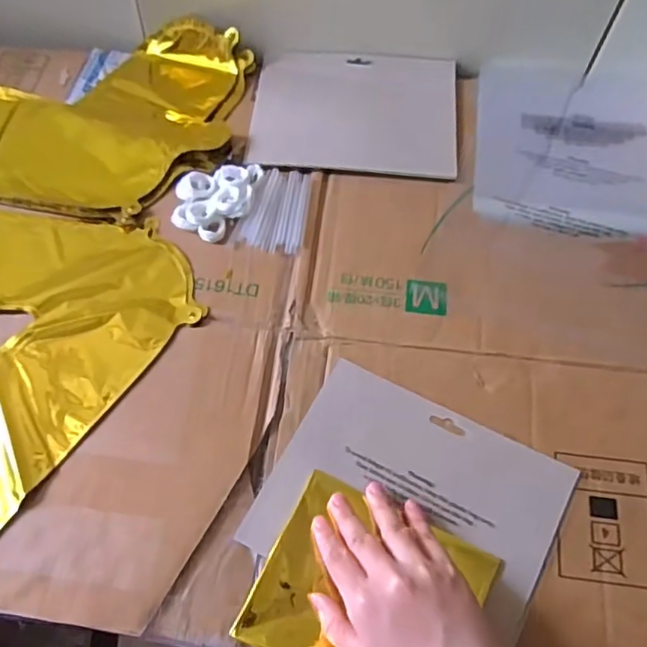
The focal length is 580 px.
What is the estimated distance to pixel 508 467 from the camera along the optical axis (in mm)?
422

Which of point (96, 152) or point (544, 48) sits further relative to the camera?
point (544, 48)

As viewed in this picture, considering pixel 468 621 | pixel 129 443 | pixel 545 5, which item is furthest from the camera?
pixel 545 5

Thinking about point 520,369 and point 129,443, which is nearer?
point 129,443

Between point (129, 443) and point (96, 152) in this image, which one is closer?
point (129, 443)

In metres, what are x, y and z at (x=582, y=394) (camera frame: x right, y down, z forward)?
(0.195, 0.060, 0.458)

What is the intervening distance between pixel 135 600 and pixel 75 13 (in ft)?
3.65

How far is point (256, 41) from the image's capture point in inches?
25.95

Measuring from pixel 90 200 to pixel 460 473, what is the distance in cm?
40.7

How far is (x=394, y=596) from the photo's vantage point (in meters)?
0.31

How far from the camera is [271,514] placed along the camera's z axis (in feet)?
1.29

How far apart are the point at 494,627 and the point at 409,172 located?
0.40 meters

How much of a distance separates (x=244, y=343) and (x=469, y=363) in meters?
0.18

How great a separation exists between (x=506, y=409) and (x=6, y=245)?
442mm

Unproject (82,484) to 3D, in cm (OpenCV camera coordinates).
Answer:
(-17.7, 11.9, 39.3)

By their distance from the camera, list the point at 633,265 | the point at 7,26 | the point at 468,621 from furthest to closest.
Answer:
the point at 7,26 > the point at 633,265 > the point at 468,621

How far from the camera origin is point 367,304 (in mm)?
495

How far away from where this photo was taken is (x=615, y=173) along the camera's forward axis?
58.8 cm

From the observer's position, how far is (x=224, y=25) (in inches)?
25.33

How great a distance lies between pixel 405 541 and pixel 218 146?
40.6cm

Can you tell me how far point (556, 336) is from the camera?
0.49m

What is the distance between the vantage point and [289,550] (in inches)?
14.71

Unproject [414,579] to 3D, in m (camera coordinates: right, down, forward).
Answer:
(0.052, 0.152, 0.322)
